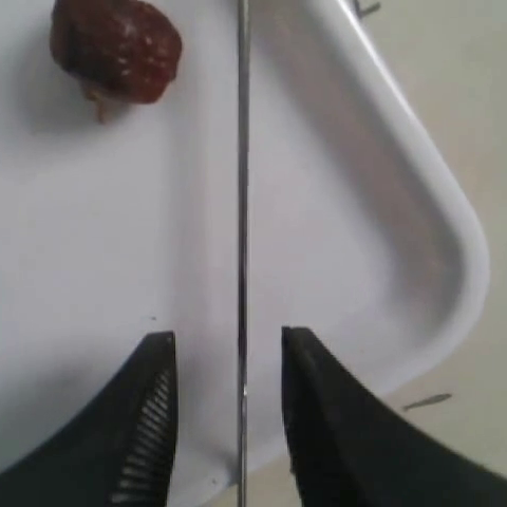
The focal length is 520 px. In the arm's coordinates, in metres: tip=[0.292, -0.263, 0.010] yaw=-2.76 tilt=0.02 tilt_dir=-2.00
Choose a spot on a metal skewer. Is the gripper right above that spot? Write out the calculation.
Metal skewer: pixel (241, 435)
Going straight down, the gripper lands at: (224, 323)
Gap right in the image ≈ 0.005 m
Gap up in the image ≈ -0.033 m
Image right, in the arm's axes = (cos(yaw), sin(yaw)) = (cos(-2.76), sin(-2.76)) = (-0.928, -0.372)
Image up, in the arm's axes = (-sin(yaw), cos(yaw)) = (0.372, -0.928)
Move = gap right × image right + gap up × image up = 0.005 × (-0.928, -0.372) + (-0.033) × (0.372, -0.928) = (-0.017, 0.029) m
New position = tip + move = (0.292, -0.263) + (-0.017, 0.029) = (0.275, -0.234) m
Distance to move = √((-0.017)² + 0.029²) = 0.034 m
Lined up (within 0.02 m)? 0.034 ≥ 0.02, so no
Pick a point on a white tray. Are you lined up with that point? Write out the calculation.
White tray: pixel (51, 237)
Going straight down, the gripper lands at: (224, 323)
Gap right in the image ≈ -0.043 m
Gap up in the image ≈ 0.024 m
Image right, in the arm's axes = (cos(yaw), sin(yaw)) = (cos(-2.76), sin(-2.76)) = (-0.928, -0.372)
Image up, in the arm's axes = (-sin(yaw), cos(yaw)) = (0.372, -0.928)
Move = gap right × image right + gap up × image up = -0.043 × (-0.928, -0.372) + 0.024 × (0.372, -0.928) = (0.049, -0.006) m
New position = tip + move = (0.292, -0.263) + (0.049, -0.006) = (0.341, -0.269) m
Distance to move = √(0.049² + (-0.006)²) = 0.049 m
Lined up (within 0.02 m)? 0.049 ≥ 0.02, so no
